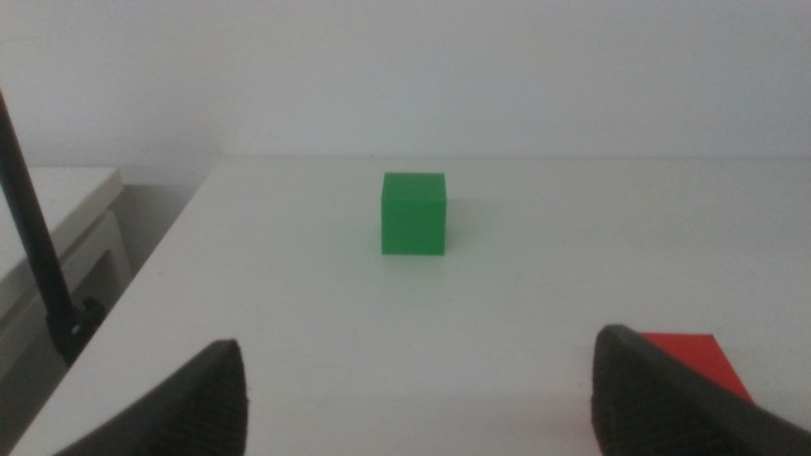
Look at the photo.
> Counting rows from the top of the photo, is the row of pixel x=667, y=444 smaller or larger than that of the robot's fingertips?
larger
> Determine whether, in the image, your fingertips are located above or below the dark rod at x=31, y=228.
below
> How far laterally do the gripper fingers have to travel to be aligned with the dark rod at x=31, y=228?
left by 273 millimetres
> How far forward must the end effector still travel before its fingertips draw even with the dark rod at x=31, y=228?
approximately 288 millimetres
